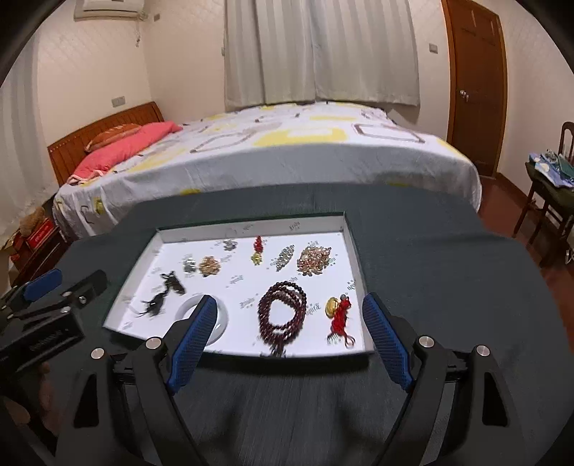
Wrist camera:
spatial distance pixel [150, 100] to pixel [356, 150] (cm): 236
viewer distance to pixel [267, 176] (cm): 54
distance camera to pixel [404, 107] (cm): 146
pixel [345, 271] camera distance (cm): 27
measured depth of pixel [356, 150] (cm): 48
depth to pixel [339, 236] (cm): 32
range pixel [267, 176] to pixel [404, 107] (cm): 171
pixel [153, 398] depth value (cm): 5
